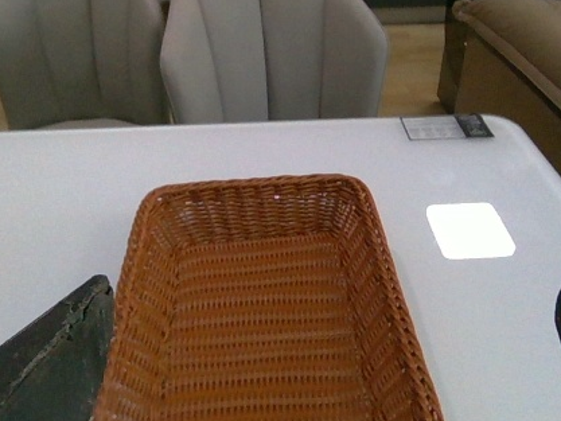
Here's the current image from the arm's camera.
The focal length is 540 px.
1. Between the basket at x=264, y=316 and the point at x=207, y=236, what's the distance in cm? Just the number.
12.9
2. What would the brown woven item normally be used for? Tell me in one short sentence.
It is used for holding or carrying things.
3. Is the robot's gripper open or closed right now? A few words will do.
It is open
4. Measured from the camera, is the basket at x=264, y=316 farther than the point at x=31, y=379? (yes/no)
yes
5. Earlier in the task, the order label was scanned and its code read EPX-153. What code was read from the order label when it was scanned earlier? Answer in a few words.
EPX-153
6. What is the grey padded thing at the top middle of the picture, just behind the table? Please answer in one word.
Chair
